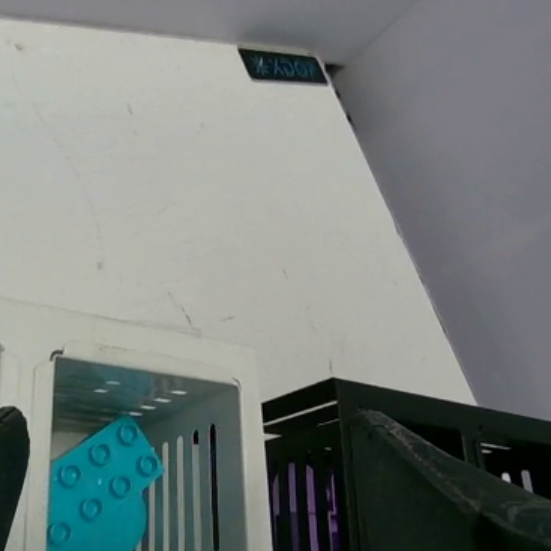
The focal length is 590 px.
As the camera sees it, are both 'the gripper isn't right of the cyan lego seen at (96, 490)' and 'the cyan lego seen at (96, 490) isn't left of the gripper' true?
no

Suppose two grippers wait at opposite side edges of the image. Which one, right or left, has the shorter reach to the cyan lego seen at (96, 490)?
left

